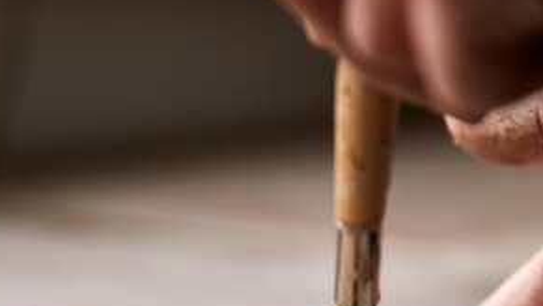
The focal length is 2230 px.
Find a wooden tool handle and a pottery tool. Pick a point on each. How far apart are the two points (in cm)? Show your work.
Wooden tool handle: pixel (361, 150), depth ≈ 50.9 cm
Pottery tool: pixel (357, 237), depth ≈ 52.5 cm
Gap across the image ≈ 1.9 cm
Depth gap = 52.5 - 50.9 = 1.6 cm
Straight-line distance = sqrt(gap across the image^2 + depth gap^2) = sqrt(1.9^2 + 1.6^2) = 2.5 cm
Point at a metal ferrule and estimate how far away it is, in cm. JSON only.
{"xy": [357, 267], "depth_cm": 52.8}
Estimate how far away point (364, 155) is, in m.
0.51
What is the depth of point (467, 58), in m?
0.43
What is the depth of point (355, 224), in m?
0.52
